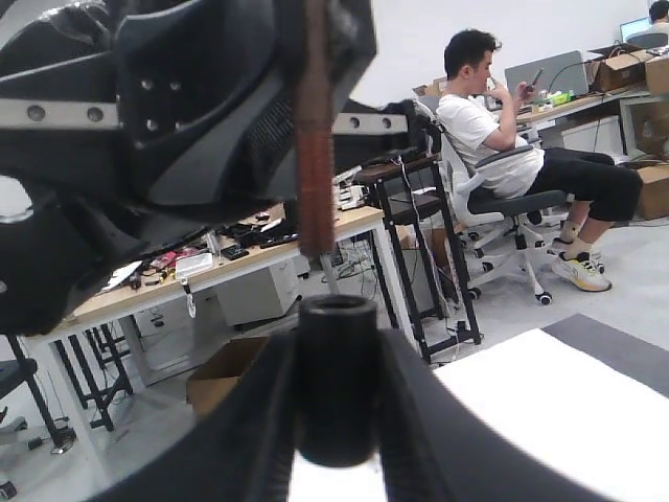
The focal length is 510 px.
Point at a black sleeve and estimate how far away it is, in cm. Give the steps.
Location: (335, 402)
Edge pixels: (338, 294), (338, 466)
Span in the image = 466 - 294 = 172 px
Real span: about 3.5 cm
Distance = focal length * real span / span in the image = 510 * 3.5 / 172 = 10.4 cm
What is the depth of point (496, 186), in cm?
231.6
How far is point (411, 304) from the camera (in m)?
2.16
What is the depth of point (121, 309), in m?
1.59
